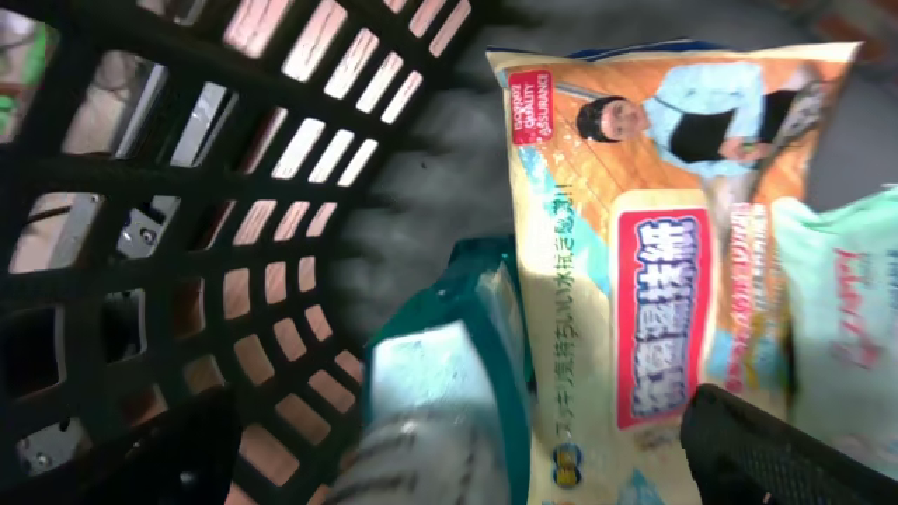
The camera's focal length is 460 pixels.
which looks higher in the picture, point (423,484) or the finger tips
the finger tips
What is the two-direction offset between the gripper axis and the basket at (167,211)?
0.082 meters left and 0.025 meters up
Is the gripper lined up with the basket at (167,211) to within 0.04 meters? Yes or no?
no
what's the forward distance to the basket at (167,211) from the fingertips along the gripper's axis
0.052 meters
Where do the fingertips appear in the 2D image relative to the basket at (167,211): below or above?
below
